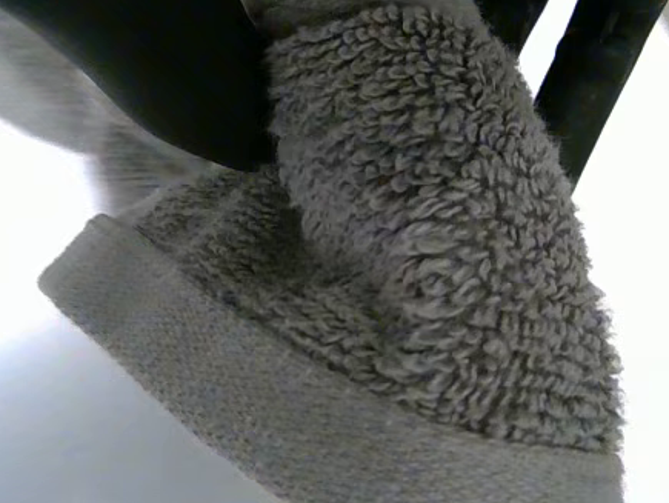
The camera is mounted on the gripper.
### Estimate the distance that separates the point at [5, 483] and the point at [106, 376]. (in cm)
4.0cm

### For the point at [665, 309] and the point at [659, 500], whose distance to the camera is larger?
the point at [665, 309]

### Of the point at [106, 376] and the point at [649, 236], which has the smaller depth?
the point at [106, 376]

